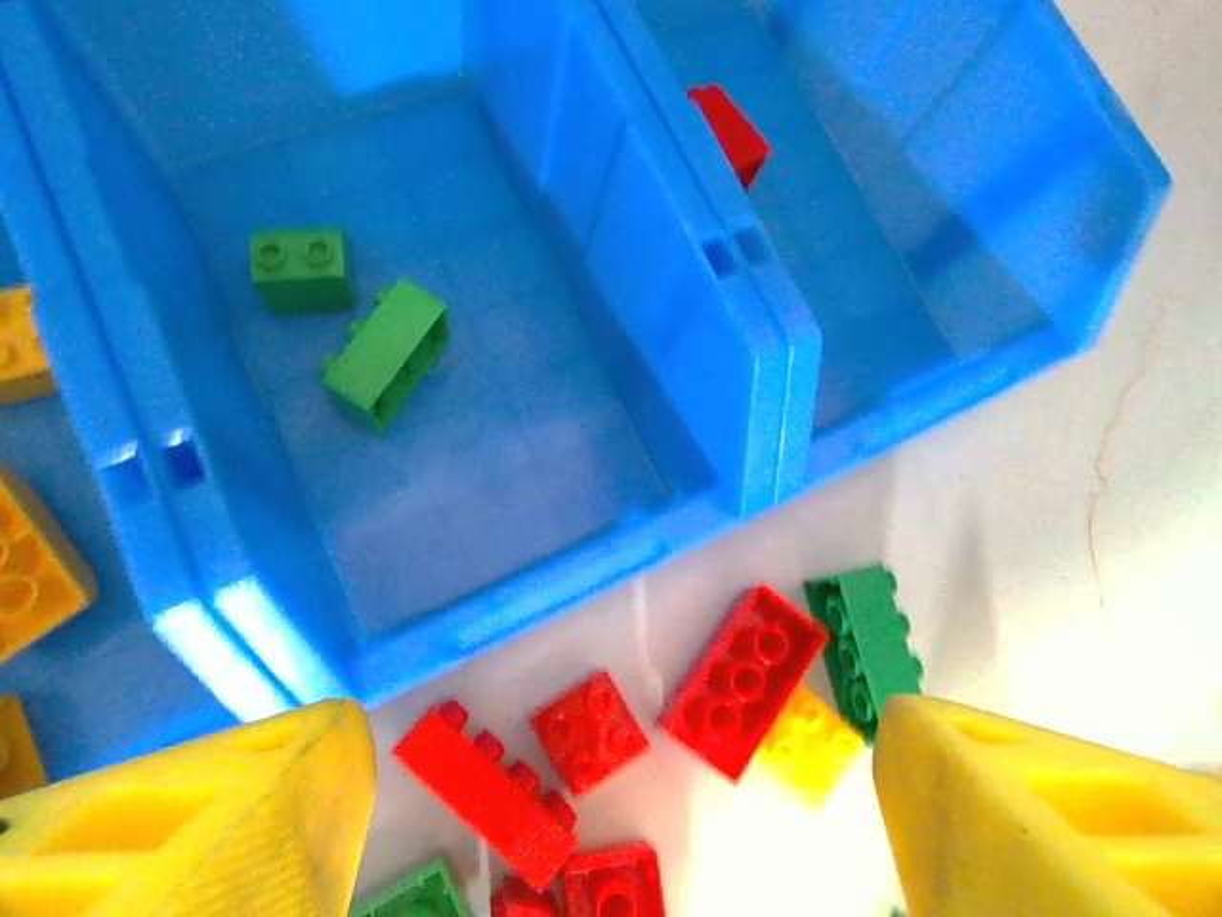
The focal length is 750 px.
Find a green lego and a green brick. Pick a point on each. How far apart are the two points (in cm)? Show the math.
Green lego: pixel (871, 667), depth ≈ 26.5 cm
Green brick: pixel (392, 348), depth ≈ 26.2 cm
Offset across the image ≈ 20.3 cm
Depth offset = 26.5 - 26.2 = 0.3 cm
Straight-line distance = sqrt(offset across the image^2 + depth offset^2) = sqrt(20.3^2 + 0.3^2) = 20.3 cm
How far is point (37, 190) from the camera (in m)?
0.174
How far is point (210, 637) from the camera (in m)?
0.165
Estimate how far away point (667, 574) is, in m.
0.293
